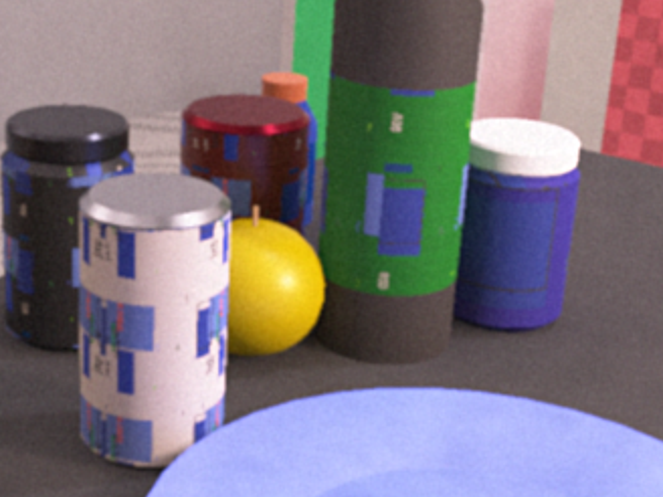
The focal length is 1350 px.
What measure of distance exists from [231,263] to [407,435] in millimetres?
129

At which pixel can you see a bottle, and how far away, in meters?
[401, 100], 0.671 meters

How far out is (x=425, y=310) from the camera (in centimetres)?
71.8

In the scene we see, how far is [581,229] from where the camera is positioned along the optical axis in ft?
3.097

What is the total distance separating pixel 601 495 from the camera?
59.9 centimetres

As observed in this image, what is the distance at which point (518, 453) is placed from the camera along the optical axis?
0.625 meters

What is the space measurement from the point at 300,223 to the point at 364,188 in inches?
3.82

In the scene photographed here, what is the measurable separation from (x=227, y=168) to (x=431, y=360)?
0.153m

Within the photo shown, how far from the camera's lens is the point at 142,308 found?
0.571 m

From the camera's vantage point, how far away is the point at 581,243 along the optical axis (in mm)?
918

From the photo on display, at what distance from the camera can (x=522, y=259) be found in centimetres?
75.0

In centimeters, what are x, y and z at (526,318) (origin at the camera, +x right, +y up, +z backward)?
(10.9, -3.9, -76.4)

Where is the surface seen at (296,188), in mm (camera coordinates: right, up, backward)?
(-20, 34, -766)

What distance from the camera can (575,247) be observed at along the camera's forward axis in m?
0.910

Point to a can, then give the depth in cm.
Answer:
[152, 316], 57.2 cm
